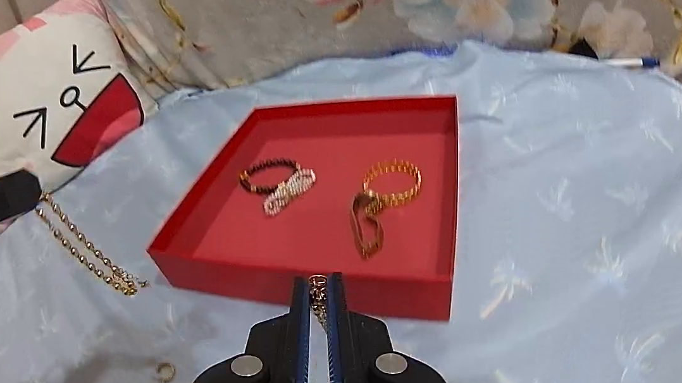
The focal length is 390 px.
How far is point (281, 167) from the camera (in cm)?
44.3
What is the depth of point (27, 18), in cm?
59.2
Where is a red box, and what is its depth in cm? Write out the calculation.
Position in the image: (216, 245)
Opposite edges: (192, 187), (456, 209)
Size in pixels = sqrt((456 - 192)**2 + (209 - 187)**2) = 265 px
Physical size ~ 24.9 cm
Distance = focal length * physical size / size in pixels = 390 * 24.9 / 265 = 36.6 cm
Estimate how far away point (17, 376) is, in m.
0.269
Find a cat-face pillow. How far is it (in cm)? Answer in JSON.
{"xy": [51, 93], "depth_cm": 51.9}
